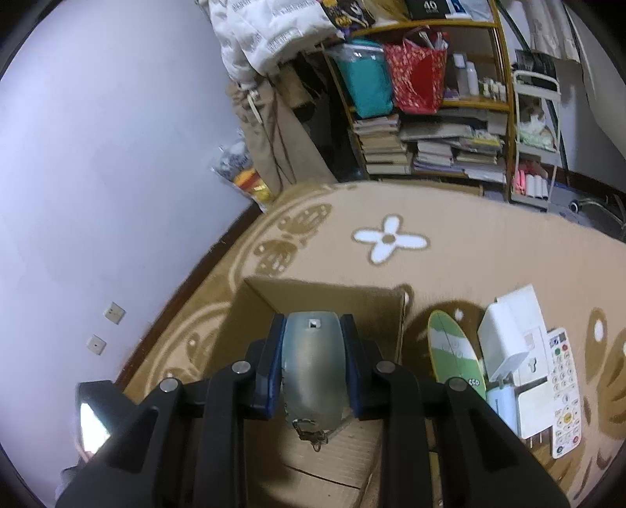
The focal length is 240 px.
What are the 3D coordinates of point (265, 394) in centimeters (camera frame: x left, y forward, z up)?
(1.5, 6.9, -4.4)

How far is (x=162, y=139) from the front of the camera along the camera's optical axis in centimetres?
83.6

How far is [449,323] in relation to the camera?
22.1cm

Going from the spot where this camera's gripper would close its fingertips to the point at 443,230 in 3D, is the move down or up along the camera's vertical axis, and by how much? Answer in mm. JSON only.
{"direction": "up", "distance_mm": 78}

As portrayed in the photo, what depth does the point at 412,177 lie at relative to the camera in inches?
37.78

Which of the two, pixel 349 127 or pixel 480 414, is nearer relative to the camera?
pixel 480 414

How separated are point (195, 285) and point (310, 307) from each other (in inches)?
42.67

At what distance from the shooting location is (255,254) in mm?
446

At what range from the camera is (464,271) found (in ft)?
0.834

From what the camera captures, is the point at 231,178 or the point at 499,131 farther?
the point at 231,178

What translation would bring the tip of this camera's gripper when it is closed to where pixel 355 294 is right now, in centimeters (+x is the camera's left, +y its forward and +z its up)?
(-3.2, 4.7, 1.0)

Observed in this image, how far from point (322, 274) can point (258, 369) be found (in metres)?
0.259

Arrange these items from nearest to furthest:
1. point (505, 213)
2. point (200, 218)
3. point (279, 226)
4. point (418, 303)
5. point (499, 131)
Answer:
point (418, 303), point (505, 213), point (279, 226), point (499, 131), point (200, 218)

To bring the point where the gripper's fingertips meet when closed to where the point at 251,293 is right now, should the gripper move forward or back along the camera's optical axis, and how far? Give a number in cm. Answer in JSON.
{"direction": "forward", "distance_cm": 9.2}

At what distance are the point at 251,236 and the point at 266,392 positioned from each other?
0.449m

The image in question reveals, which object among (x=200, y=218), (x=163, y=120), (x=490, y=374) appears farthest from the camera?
(x=200, y=218)

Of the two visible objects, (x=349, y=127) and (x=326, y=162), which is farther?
(x=326, y=162)

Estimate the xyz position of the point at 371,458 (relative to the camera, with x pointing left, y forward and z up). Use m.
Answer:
(-0.059, 0.170, -0.192)

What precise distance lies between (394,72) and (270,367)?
867 mm

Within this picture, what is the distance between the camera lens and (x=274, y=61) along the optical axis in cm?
52.4

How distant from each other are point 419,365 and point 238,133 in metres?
1.275

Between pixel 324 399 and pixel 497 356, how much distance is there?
0.176 meters

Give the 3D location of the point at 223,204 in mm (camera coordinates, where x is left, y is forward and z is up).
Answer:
(455, 1170, 284)

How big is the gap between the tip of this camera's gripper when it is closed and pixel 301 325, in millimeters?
30

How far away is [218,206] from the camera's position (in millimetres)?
1153

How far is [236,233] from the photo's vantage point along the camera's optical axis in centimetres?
126.0

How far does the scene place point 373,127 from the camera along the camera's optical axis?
0.840 metres
